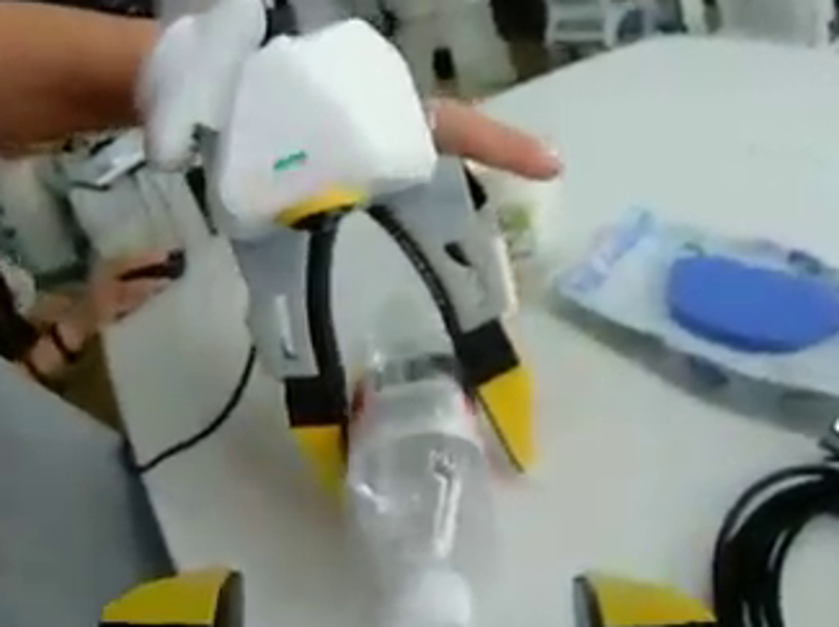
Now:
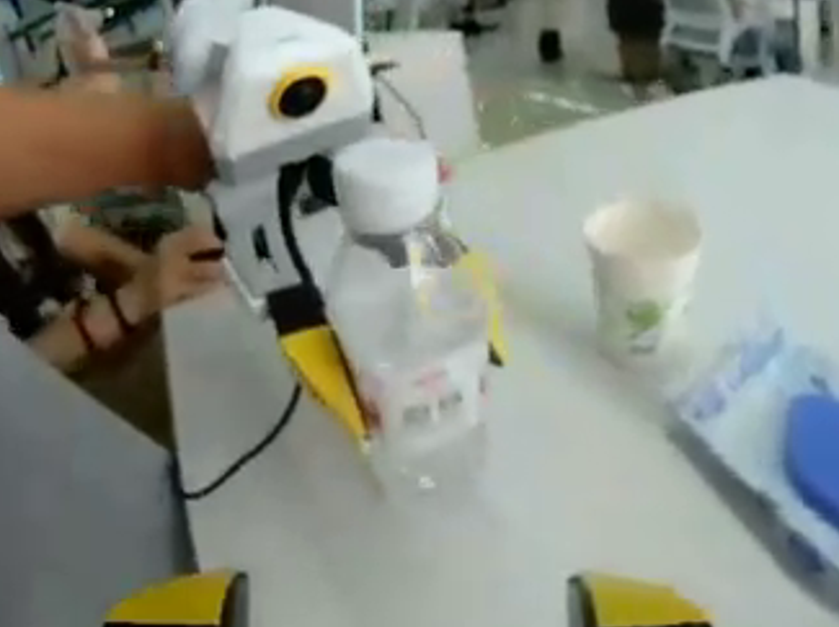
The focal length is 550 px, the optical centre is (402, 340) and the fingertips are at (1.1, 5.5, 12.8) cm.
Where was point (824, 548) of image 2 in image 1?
[722, 360]
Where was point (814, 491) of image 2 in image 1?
[704, 324]
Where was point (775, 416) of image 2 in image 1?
[656, 278]
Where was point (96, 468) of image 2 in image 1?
[57, 448]
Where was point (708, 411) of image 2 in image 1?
[588, 285]
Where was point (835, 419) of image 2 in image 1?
[715, 270]
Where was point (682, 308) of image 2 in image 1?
[549, 213]
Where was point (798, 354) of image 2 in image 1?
[671, 231]
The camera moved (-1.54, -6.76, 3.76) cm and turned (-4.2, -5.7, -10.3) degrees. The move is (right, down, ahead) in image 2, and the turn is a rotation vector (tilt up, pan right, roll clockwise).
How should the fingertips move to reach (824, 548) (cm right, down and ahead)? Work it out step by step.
In image 1: (722, 360)
Lens distortion: too large to triangulate
Depth ≈ 17.4 cm
Right of the camera ≈ 18.5 cm
Down from the camera ≈ 9.1 cm
From the fingertips = (right, down, depth) - fingertips = (18.5, 9.1, 17.4) - (1.1, 5.5, 12.8) = (17.4, 3.6, 4.6) cm
Would the fingertips close on that exact spot? no
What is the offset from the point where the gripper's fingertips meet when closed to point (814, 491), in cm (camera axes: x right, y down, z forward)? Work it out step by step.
In image 1: (704, 324)
Lens distortion: too large to triangulate
Depth ≈ 19.7 cm
Right of the camera ≈ 19.3 cm
Down from the camera ≈ 7.1 cm
From the fingertips = (right, down, depth) - fingertips = (19.3, 7.1, 19.7) - (1.1, 5.5, 12.8) = (18.2, 1.6, 6.9) cm
Would the fingertips close on that exact spot? no
